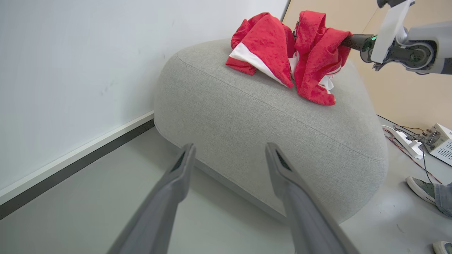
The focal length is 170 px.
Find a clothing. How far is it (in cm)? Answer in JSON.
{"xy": [308, 58], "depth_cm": 32.7}
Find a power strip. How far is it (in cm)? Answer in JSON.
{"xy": [411, 145], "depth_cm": 110.2}
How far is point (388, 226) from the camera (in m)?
0.609
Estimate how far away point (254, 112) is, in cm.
34.4
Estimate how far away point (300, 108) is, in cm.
33.8
